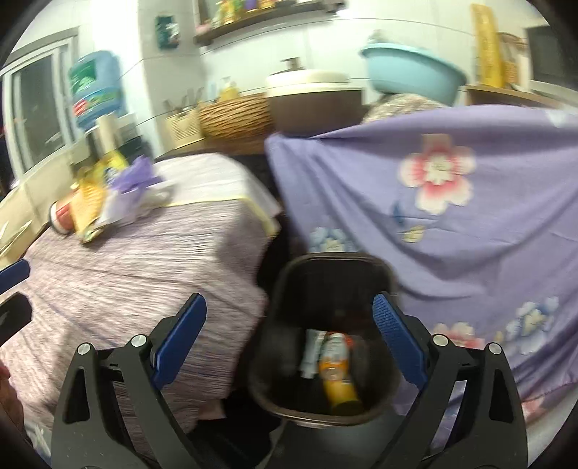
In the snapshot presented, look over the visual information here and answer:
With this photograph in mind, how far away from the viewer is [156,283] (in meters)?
0.192

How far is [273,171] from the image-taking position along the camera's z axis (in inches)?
23.75

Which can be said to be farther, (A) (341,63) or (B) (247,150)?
(A) (341,63)

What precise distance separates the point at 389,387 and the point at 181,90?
49.99 inches

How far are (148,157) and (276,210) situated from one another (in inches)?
32.20

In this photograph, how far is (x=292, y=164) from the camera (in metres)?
0.570

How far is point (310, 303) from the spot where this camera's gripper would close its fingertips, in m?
0.382

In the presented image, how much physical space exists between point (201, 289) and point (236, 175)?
25.2 cm

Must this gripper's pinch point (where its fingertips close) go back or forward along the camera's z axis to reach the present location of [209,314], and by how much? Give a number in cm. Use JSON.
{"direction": "forward", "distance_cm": 6.7}

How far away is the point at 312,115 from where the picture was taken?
0.488 m

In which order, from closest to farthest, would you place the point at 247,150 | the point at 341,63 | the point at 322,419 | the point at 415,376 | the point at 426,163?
the point at 415,376, the point at 322,419, the point at 426,163, the point at 247,150, the point at 341,63

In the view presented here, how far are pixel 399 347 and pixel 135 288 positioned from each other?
236mm

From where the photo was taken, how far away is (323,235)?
0.620 metres

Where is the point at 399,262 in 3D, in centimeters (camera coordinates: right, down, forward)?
(25.0, 6.6, 45.6)

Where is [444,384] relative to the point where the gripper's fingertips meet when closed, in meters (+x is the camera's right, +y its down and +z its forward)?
(0.046, 0.010, -0.086)

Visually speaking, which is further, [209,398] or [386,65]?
[386,65]

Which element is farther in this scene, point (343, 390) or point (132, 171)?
point (343, 390)

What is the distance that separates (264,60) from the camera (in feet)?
2.650

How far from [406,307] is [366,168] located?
352mm

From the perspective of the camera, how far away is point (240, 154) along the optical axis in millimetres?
622

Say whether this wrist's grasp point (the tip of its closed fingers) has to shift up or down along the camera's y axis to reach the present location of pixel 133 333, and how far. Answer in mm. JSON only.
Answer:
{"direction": "down", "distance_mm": 50}

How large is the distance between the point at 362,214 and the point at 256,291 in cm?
33.8

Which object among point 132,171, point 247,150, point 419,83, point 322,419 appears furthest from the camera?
point 247,150

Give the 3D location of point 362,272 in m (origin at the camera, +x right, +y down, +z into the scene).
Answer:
(0.142, 0.076, 0.410)

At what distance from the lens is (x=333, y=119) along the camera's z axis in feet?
1.622

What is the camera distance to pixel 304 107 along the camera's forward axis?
1.565 feet

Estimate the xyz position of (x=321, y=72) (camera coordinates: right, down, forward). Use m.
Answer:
(0.081, -0.407, 0.452)
